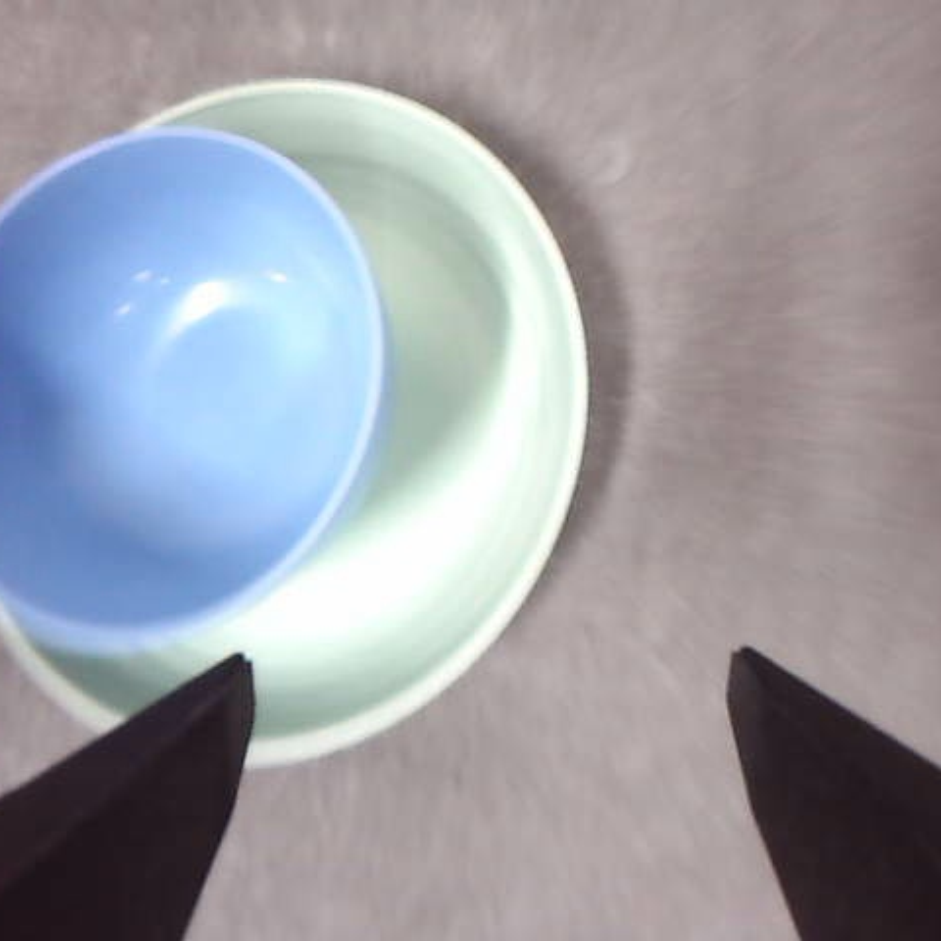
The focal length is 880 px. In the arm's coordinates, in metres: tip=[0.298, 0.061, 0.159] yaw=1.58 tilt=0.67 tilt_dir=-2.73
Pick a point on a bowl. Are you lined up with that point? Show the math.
Bowl: at (142, 383)
Spot straight below the gripper: (628, 680)
Offset right in the picture: about -0.155 m
Offset up in the picture: about 0.094 m
Picture right, in the arm's axes = (cos(yaw), sin(yaw)) = (cos(1.58), sin(1.58)) = (-0.009, 1.000)
Picture up, in the arm's axes = (-sin(yaw), cos(yaw)) = (-1.000, -0.009)
Move = offset right * picture right + offset up * picture up = -0.155 * (-0.009, 1.000) + 0.094 * (-1.000, -0.009) = (-0.093, -0.156) m
New position = tip + move = (0.298, 0.061) + (-0.093, -0.156) = (0.205, -0.095) m
Length of the move = sqrt((-0.093)^2 + (-0.156)^2) = 0.182 m
Lined up (within 0.02 m)? 0.182 >= 0.02, so no
